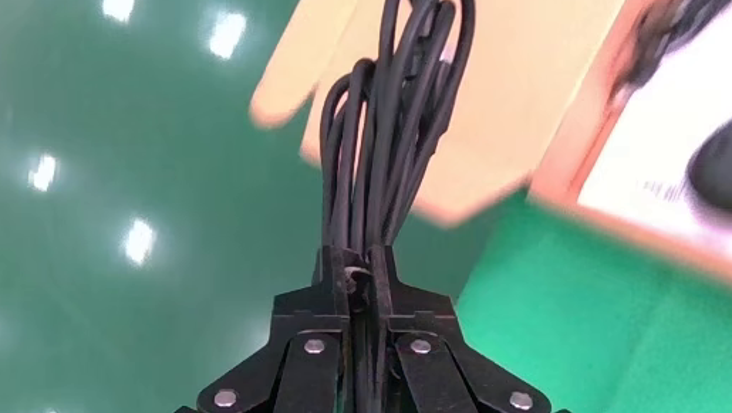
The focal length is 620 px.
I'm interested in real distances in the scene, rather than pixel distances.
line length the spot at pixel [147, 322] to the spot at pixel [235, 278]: 11 centimetres
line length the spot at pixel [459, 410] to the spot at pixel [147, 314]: 50 centimetres
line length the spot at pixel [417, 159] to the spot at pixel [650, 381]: 26 centimetres
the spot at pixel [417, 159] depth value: 17 centimetres
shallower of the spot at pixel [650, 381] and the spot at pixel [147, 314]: The spot at pixel [650, 381]
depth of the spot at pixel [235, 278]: 51 centimetres
